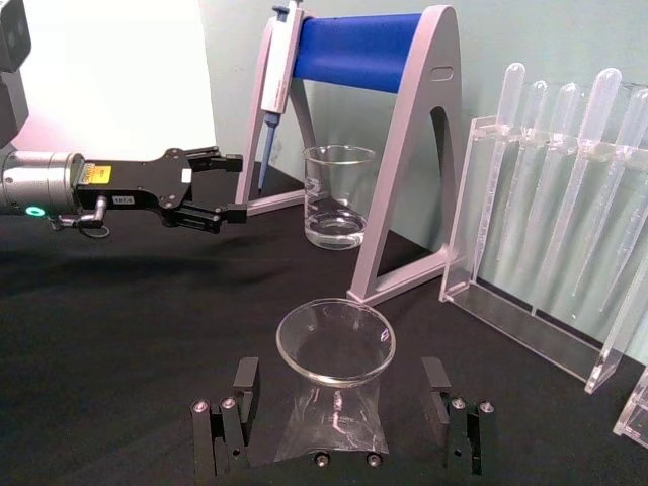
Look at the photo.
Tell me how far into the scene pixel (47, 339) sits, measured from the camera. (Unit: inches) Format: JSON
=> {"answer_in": 14.1}
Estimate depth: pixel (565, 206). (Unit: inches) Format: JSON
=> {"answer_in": 13.6}
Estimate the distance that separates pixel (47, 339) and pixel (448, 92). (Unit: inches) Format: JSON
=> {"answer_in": 16.8}
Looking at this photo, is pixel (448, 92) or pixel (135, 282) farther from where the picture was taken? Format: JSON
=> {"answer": "pixel (135, 282)"}
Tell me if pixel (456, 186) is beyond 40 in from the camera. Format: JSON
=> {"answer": false}
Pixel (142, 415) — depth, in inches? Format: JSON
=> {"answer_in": 11.4}
